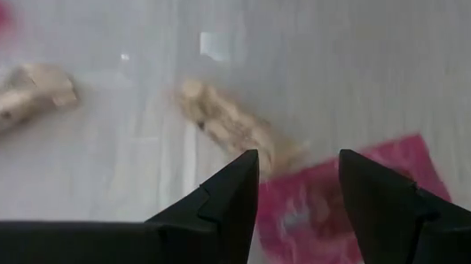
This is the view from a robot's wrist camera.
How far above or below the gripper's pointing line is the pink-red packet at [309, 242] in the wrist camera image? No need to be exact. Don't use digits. Down six centimetres.
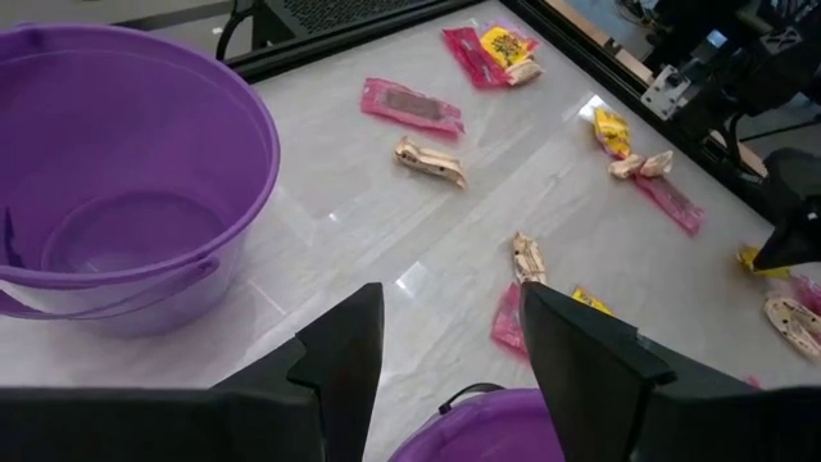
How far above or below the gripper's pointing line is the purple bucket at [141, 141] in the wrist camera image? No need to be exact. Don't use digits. Up two centimetres.
